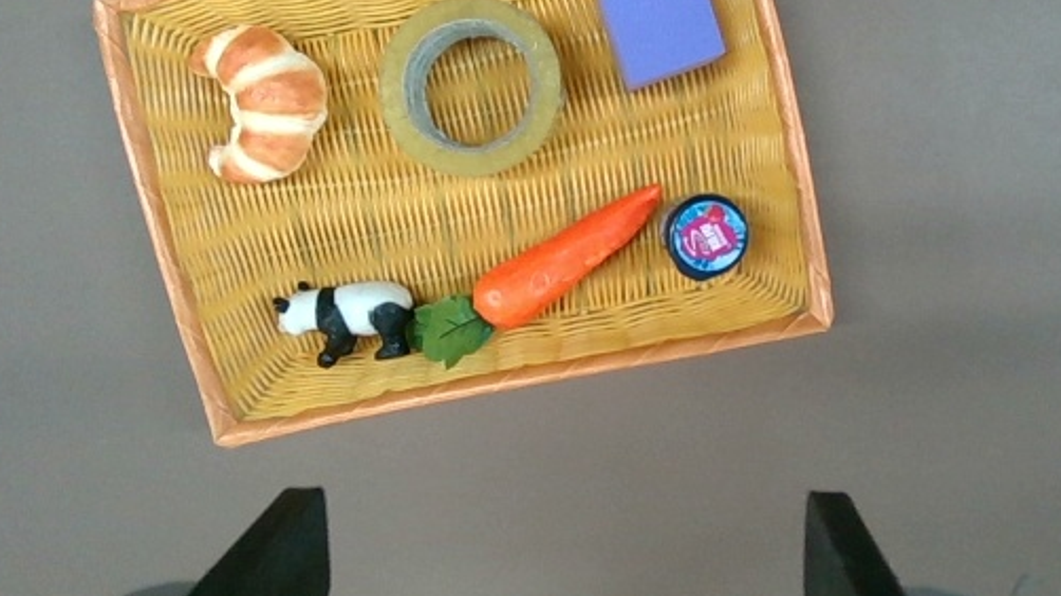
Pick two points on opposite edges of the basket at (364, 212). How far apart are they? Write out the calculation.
Real span ~ 40.2 cm
Edge pixels: (148, 224), (793, 95)
Span in the image = sqrt((793 - 148)**2 + (224 - 95)**2) = 658 px
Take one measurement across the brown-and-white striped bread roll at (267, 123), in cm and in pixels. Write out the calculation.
Real span ~ 9.8 cm
Edge pixels: (247, 26), (279, 179)
Span in the image = sqrt((279 - 247)**2 + (179 - 26)**2) = 156 px
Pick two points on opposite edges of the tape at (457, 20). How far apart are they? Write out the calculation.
Real span ~ 11.1 cm
Edge pixels: (381, 85), (561, 85)
Span in the image = 561 - 381 = 180 px
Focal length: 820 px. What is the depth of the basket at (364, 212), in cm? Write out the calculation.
Distance from the camera = focal length * real span / span in the image = 820 * 40.2 / 658 = 50.1 cm
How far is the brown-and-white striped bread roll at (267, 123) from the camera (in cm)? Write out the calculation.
Distance from the camera = focal length * real span / span in the image = 820 * 9.8 / 156 = 51.5 cm
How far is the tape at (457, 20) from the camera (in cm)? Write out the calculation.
Distance from the camera = focal length * real span / span in the image = 820 * 11.1 / 180 = 50.6 cm
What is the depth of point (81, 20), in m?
0.545
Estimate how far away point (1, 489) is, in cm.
56.2
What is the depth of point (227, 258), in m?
0.536
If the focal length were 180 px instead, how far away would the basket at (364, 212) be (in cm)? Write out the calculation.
Distance from the camera = focal length * real span / span in the image = 180 * 40.2 / 658 = 11.0 cm
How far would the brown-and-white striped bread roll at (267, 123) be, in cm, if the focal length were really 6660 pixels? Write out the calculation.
Distance from the camera = focal length * real span / span in the image = 6660 * 9.8 / 156 = 418.4 cm
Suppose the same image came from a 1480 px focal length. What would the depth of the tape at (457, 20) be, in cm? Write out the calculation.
Distance from the camera = focal length * real span / span in the image = 1480 * 11.1 / 180 = 91.3 cm
